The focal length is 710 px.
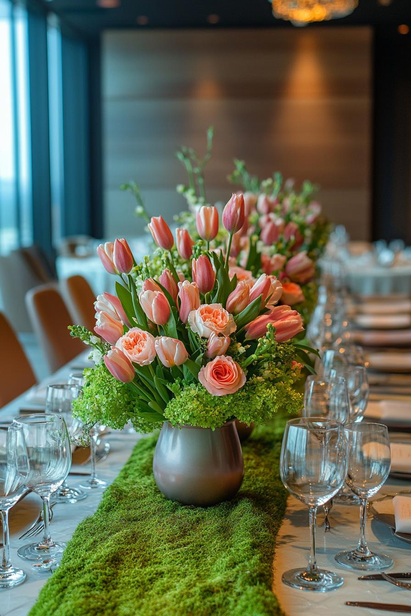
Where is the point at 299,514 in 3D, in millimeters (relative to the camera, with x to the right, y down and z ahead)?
(173, 383, 1306)

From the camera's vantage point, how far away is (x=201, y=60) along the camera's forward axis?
9414mm

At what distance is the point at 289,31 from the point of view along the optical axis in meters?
9.22

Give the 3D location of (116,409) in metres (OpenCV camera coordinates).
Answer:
(-0.16, 0.18, 1.25)

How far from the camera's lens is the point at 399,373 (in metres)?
2.39

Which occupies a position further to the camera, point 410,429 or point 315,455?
point 410,429

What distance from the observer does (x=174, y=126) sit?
961 cm

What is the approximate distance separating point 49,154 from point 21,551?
801cm

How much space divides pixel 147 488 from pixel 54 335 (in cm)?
167

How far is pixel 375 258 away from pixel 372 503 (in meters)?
5.51

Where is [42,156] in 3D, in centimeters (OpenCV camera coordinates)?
(-197, -183, 855)

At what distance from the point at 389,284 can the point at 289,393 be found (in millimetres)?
4966

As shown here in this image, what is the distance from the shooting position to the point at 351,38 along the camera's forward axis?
9.12m

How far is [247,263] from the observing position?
1845mm

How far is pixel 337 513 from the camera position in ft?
4.34

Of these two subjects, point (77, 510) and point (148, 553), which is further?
point (77, 510)

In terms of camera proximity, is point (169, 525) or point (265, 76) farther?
point (265, 76)

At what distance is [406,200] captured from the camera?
31.9 ft

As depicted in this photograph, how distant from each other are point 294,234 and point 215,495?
1488 millimetres

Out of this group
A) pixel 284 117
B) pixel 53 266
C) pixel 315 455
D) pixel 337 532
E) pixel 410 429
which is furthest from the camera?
pixel 284 117

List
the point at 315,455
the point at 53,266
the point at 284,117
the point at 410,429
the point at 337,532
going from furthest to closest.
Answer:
the point at 284,117 → the point at 53,266 → the point at 410,429 → the point at 337,532 → the point at 315,455

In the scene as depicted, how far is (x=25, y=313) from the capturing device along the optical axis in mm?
6000

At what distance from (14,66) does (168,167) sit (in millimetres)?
2752
